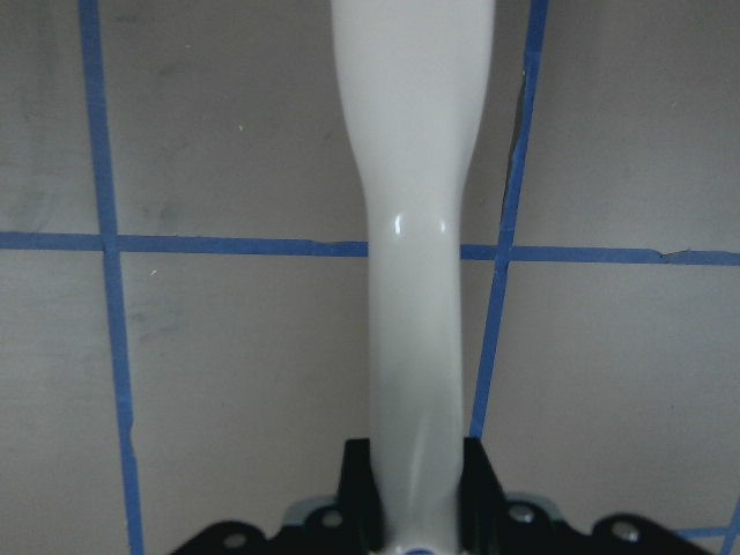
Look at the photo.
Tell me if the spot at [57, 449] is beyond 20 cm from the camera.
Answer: yes
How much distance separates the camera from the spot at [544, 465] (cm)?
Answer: 40.0 cm
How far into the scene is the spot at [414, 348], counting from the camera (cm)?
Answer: 13.0 cm
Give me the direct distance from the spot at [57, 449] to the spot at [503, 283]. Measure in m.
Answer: 0.312 m
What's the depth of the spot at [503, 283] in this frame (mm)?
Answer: 347 mm
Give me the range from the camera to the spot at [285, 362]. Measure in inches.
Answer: 13.7 in
